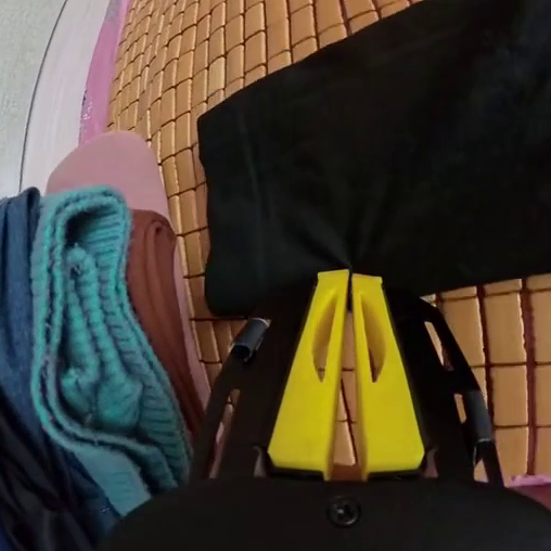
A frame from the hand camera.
Input: Would you say the spot at (451, 56) lies more than 40 mm from where the camera is? (yes/no)
Output: yes
Input: Distance between the spot at (285, 221) and the spot at (545, 30) please
Use mm. Tell me briefly.
Output: Roughly 165 mm in a straight line.
Input: the camera and the spot at (395, 54) more than 300 mm apart? (yes/no)
Output: no
Input: How far away from the viewer does the spot at (487, 367) sit, in mm? Tell me briefly.
Output: Estimated at 112 mm.
